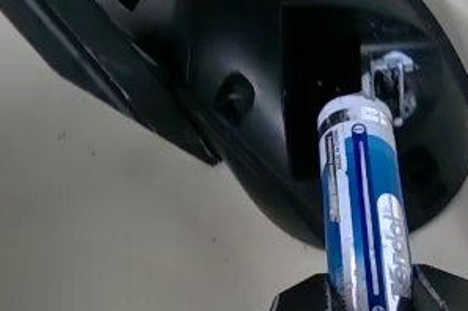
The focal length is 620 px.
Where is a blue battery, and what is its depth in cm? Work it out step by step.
Pixel: (365, 233)
Endpoints: (328, 239), (407, 230)
Size in the image = √((407 - 328)² + (239 - 230)²) = 80 px
Actual size ≈ 1.3 cm
Distance = focal length × actual size / size in the image = 620 × 1.3 / 80 = 10.1 cm
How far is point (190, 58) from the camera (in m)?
0.144
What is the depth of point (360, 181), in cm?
10.3
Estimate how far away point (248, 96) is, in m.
0.138
